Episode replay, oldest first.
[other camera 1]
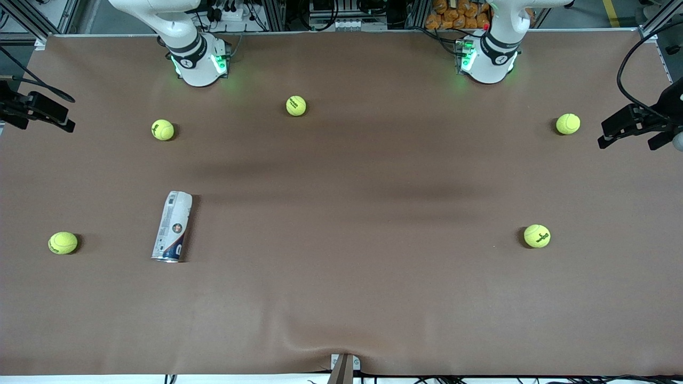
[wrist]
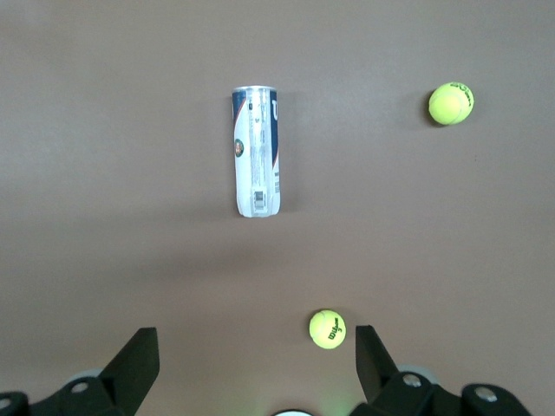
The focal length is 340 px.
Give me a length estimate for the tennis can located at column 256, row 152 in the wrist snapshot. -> approx. 8.2 in
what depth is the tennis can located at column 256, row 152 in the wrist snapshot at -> approx. 21.1 in
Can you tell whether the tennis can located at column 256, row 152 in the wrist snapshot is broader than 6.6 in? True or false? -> false
